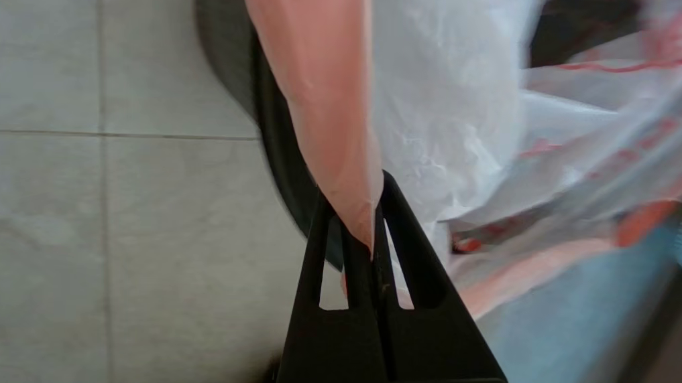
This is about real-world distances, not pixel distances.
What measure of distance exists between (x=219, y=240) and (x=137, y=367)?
0.170 m

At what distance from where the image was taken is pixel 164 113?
1.239ft

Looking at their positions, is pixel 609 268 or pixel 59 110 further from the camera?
pixel 609 268

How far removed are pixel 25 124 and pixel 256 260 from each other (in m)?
0.255

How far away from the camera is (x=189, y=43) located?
365 millimetres

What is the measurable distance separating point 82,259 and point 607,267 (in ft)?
3.033

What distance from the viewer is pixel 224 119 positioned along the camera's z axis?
15.98 inches

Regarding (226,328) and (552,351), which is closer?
(226,328)

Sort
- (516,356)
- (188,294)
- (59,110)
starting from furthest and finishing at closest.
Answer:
(516,356) > (188,294) > (59,110)

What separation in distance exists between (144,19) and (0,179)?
0.573 ft

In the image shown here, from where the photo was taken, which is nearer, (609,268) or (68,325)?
(68,325)

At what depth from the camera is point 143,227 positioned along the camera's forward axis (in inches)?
16.05

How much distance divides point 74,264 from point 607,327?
1.035 m

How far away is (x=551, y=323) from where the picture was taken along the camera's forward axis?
33.56 inches

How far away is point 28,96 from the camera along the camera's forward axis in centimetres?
32.4

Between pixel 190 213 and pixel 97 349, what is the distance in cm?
17.5

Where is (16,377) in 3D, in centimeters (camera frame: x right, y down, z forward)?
(-31.7, 18.2, 40.3)

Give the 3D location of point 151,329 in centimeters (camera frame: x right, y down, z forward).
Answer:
(-20.3, 14.9, 45.4)

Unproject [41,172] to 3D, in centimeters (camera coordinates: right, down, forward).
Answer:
(-24.9, -1.6, 34.8)

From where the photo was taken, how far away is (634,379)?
3.431 feet

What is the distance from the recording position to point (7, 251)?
0.358 m

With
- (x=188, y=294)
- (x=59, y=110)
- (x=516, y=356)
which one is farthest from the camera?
(x=516, y=356)

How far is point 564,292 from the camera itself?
84.1cm
